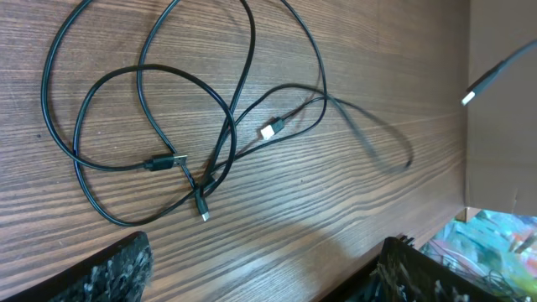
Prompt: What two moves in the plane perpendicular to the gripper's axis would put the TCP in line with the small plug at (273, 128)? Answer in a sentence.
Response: To line the gripper up with the small plug at (273, 128) in its own frame, it should move 0.5 centimeters right and 3.7 centimeters down.

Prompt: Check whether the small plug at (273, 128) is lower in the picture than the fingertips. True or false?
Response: False.

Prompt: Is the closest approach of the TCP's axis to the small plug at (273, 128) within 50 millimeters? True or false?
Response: true

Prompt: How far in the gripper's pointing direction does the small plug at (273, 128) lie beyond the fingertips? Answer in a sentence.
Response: Ignoring sideways offset, the small plug at (273, 128) is ahead of the fingertips along the gripper's pointing direction by 20.8 centimeters.

